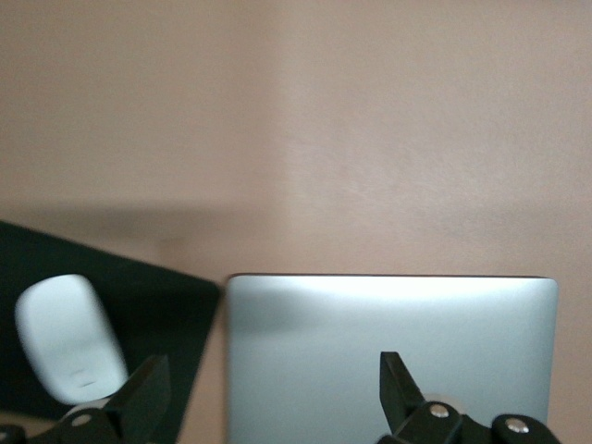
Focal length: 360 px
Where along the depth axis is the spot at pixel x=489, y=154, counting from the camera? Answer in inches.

12.9 inches

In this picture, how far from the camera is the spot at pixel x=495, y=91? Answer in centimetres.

32.3 centimetres

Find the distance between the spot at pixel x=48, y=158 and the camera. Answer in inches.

11.8 inches

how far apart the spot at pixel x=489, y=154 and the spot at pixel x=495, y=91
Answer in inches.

2.3 inches

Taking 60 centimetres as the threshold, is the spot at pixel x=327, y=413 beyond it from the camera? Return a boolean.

false

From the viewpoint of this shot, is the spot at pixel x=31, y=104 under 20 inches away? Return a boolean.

true

